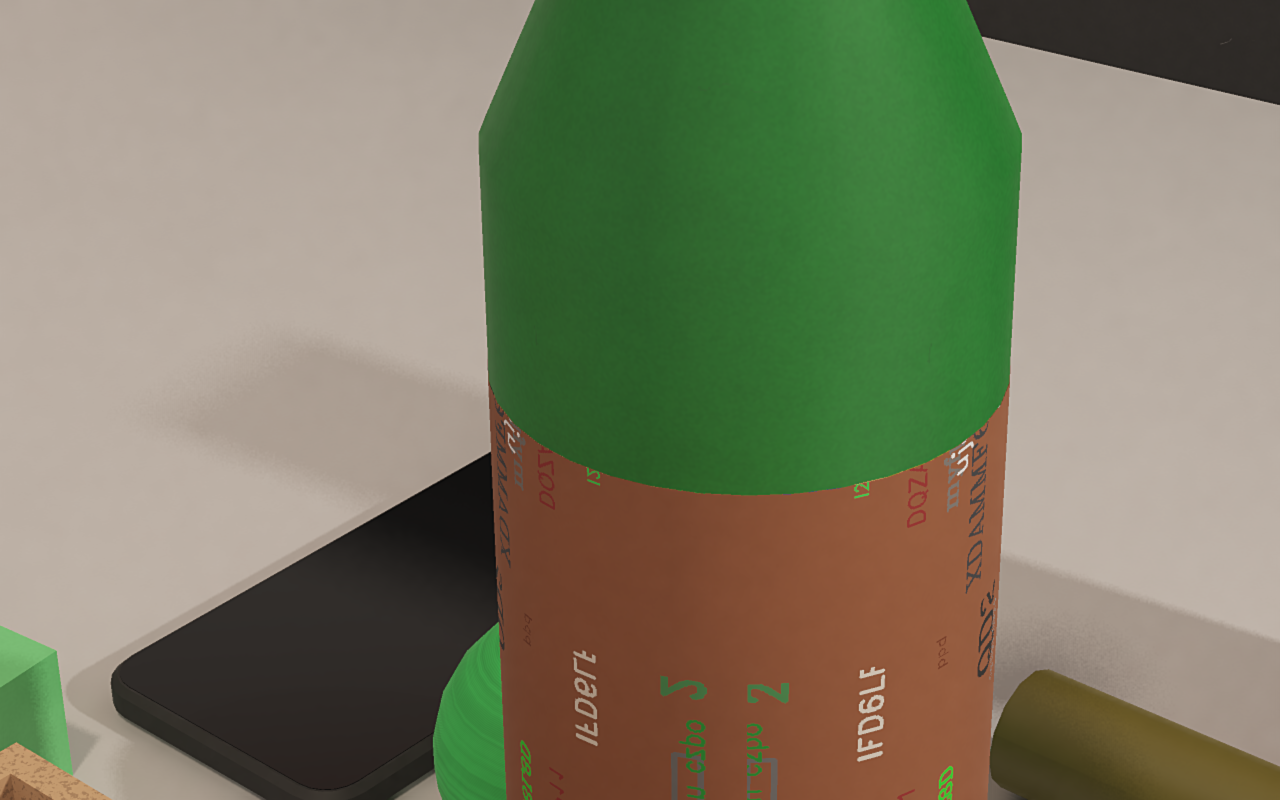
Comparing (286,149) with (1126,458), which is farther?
(286,149)

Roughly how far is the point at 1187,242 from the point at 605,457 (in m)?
0.42

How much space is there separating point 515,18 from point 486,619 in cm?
34.9

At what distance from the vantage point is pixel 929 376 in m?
0.41

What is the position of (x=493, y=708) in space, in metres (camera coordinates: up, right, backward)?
(-0.055, -0.026, -0.540)

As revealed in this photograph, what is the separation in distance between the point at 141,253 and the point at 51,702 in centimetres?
23.5

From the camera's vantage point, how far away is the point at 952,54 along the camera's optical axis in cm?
40.0

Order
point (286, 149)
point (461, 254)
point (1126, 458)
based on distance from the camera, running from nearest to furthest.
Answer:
point (1126, 458) → point (461, 254) → point (286, 149)

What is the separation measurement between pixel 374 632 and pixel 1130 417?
0.20 metres

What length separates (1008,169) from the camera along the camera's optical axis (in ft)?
1.34

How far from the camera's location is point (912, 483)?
0.41 metres

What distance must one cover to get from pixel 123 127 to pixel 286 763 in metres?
0.33

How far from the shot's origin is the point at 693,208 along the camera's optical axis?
389 millimetres

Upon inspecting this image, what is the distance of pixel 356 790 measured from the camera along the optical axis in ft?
1.92

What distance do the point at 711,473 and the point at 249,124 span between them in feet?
1.62

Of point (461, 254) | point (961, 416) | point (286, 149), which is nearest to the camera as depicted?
point (961, 416)

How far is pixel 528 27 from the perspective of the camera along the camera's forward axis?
1.347 feet

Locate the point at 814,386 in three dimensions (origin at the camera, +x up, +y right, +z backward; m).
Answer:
(0.002, 0.023, -0.399)

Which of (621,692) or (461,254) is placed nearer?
(621,692)

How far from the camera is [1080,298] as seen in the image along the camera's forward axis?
0.78 metres

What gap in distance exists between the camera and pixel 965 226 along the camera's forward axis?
40.0 centimetres

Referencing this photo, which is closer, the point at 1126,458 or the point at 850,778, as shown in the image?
the point at 850,778

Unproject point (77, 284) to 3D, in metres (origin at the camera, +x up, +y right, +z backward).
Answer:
(0.030, -0.147, -0.789)
